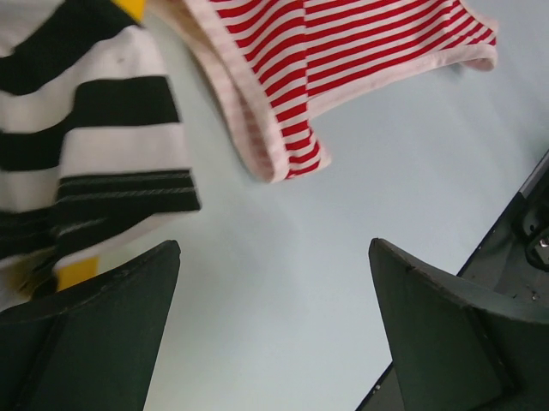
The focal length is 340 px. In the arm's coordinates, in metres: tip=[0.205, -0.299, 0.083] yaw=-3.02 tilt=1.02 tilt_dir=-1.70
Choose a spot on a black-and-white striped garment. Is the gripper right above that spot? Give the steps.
Black-and-white striped garment: pixel (96, 169)
Going straight down, the gripper lands at: (232, 245)
Gap right in the picture ~ -0.072 m
Gap up in the picture ~ 0.032 m
Picture right, in the arm's axes = (cos(yaw), sin(yaw)) = (cos(-3.02), sin(-3.02)) = (-0.993, -0.121)
Picture up, in the arm's axes = (-sin(yaw), cos(yaw)) = (0.121, -0.993)
Move = gap right * picture right + gap up * picture up = -0.072 * (-0.993, -0.121) + 0.032 * (0.121, -0.993) = (0.075, -0.023) m
Goal = tip + move = (0.205, -0.299) + (0.075, -0.023) = (0.280, -0.322) m
Length of the move = sqrt(0.075**2 + (-0.023)**2) = 0.078 m
Lined up (within 0.02 m)? 0.078 >= 0.02, so no
